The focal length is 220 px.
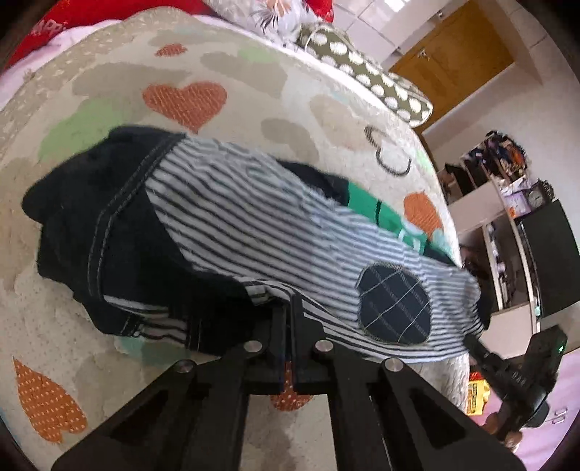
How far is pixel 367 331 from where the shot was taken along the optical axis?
16.1cm

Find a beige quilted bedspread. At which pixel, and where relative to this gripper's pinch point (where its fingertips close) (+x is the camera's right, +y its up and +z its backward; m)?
(254, 87), offset (-0.041, 0.225, -0.091)

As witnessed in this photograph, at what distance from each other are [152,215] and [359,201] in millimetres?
177

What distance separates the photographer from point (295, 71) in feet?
0.96

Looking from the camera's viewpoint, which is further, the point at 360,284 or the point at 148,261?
the point at 360,284

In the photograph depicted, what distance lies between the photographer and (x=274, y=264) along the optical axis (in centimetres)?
14.0

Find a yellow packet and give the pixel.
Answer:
(479, 393)

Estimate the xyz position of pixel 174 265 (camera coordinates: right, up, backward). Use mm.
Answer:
(-57, -11, -102)

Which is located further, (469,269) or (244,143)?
(469,269)

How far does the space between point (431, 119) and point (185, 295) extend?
3270 millimetres

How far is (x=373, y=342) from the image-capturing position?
15.7cm

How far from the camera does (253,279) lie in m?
0.12

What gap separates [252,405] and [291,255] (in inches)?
4.00

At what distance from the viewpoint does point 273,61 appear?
0.27 meters

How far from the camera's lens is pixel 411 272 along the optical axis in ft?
0.69

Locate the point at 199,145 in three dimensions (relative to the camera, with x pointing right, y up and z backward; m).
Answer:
(-0.057, 0.063, -0.127)

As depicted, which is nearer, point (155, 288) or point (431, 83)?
point (155, 288)

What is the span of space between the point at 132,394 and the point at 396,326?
207 millimetres

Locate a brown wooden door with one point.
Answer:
(453, 69)

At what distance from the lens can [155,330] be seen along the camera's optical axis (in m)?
0.10
